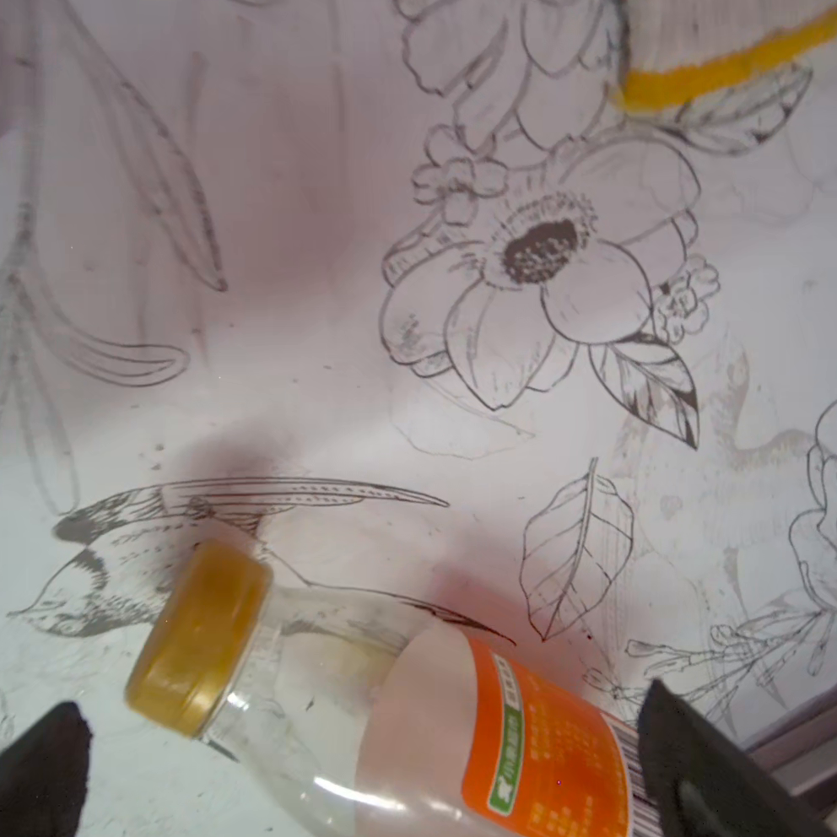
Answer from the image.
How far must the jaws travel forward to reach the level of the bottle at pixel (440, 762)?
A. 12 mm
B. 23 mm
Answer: B. 23 mm
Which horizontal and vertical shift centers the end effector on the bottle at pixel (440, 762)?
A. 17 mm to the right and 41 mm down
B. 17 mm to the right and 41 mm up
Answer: A. 17 mm to the right and 41 mm down
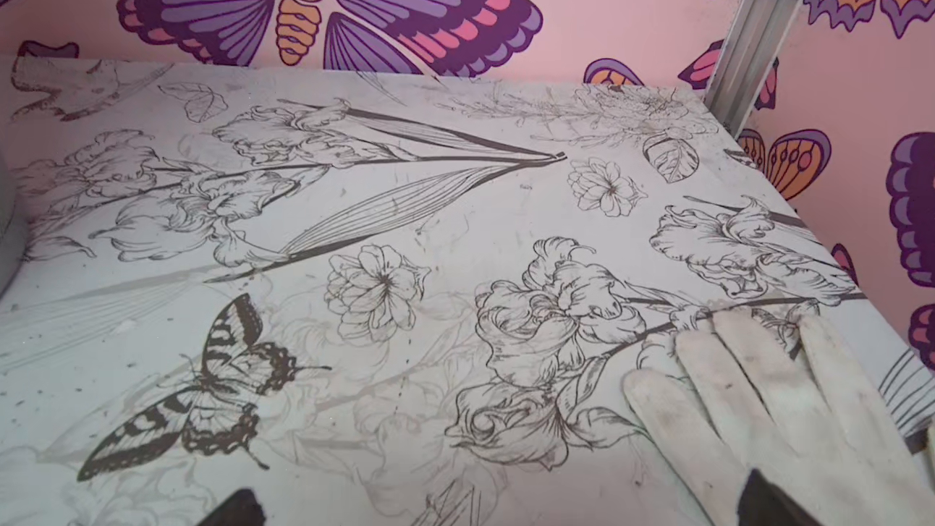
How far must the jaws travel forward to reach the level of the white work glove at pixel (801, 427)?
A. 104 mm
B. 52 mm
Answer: A. 104 mm
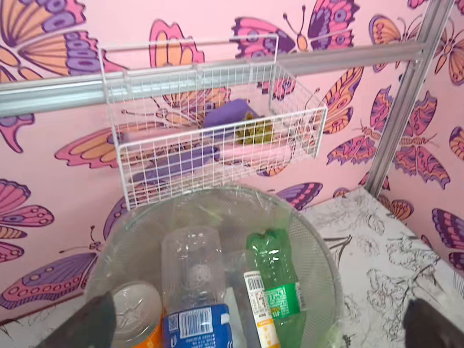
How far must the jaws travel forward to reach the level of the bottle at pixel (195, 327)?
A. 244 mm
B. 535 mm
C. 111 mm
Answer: C. 111 mm
